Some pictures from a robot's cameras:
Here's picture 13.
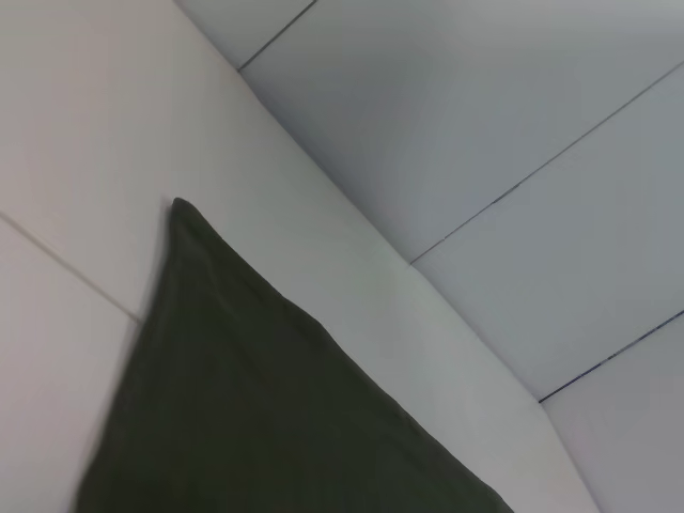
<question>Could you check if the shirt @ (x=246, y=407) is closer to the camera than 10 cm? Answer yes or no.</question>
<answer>No</answer>
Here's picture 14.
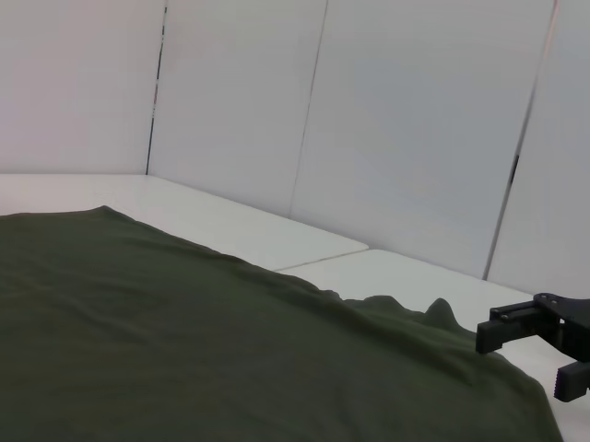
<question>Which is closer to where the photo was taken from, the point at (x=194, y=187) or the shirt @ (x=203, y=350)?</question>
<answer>shirt @ (x=203, y=350)</answer>
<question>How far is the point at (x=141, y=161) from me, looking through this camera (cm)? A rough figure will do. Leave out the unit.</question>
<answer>120</answer>
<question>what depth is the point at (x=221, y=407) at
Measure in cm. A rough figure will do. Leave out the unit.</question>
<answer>37</answer>
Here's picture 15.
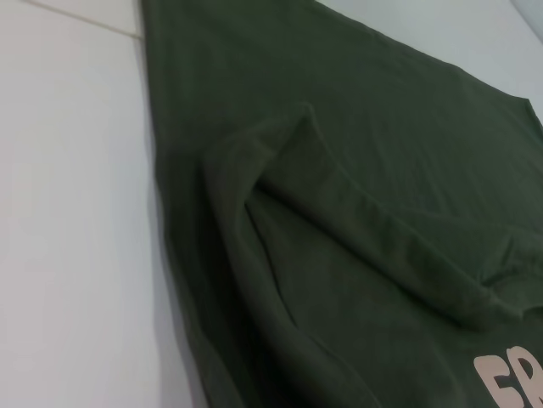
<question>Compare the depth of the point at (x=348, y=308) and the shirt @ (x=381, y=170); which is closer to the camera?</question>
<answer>point at (x=348, y=308)</answer>
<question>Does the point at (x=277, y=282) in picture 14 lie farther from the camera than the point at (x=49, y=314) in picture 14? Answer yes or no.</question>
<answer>Yes</answer>
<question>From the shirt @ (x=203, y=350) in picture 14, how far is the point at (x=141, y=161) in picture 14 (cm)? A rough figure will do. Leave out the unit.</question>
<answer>82</answer>
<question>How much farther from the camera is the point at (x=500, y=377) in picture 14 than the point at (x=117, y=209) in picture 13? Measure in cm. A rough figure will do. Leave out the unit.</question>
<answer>14</answer>
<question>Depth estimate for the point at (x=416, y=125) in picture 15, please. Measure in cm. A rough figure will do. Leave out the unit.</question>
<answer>42</answer>
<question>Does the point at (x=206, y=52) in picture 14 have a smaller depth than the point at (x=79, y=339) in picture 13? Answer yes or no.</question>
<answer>No</answer>
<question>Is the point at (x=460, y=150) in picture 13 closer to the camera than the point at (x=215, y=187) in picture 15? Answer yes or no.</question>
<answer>No</answer>
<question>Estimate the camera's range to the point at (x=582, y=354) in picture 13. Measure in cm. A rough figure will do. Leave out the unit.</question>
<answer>106</answer>
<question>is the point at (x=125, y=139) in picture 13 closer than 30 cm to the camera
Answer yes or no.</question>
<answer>No</answer>
